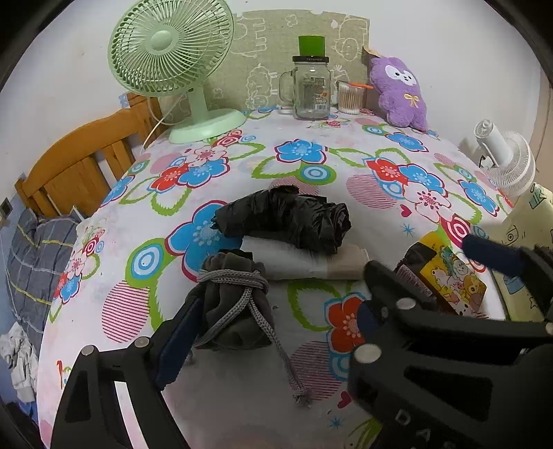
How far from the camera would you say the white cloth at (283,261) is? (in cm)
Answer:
Depth: 14.3 centimeters.
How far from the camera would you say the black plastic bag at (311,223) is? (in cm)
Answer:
Depth: 13.6 centimeters.
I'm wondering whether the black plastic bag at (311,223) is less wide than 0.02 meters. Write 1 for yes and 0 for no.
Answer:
0
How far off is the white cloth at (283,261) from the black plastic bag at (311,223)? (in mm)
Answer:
Best guess: 32 millimeters.
